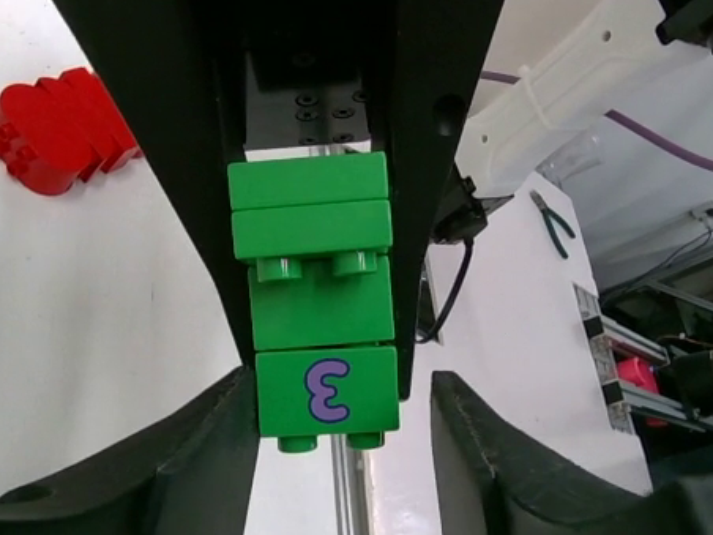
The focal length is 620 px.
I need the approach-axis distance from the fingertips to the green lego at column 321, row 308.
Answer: 0.6 cm
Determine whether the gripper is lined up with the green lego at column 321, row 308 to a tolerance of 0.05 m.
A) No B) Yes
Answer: B
